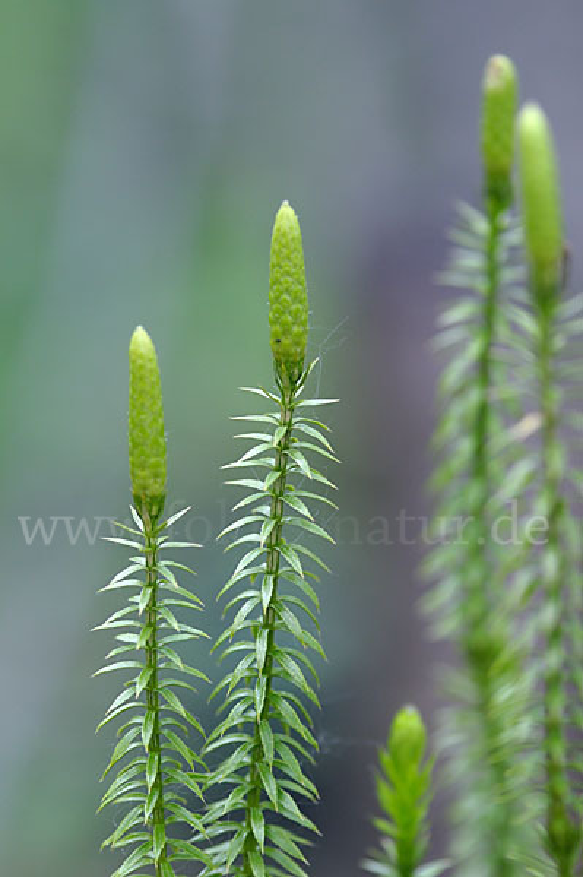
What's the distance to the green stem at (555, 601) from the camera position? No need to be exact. The depth is 8 inches.
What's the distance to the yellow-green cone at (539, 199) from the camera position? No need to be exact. The depth is 7 inches.
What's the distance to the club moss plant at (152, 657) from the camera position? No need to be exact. The depth is 8 inches.
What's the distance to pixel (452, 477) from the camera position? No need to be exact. The depth is 10 inches.
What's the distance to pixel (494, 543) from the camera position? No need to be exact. The depth is 10 inches.
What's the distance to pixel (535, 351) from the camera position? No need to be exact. The depth is 8 inches.
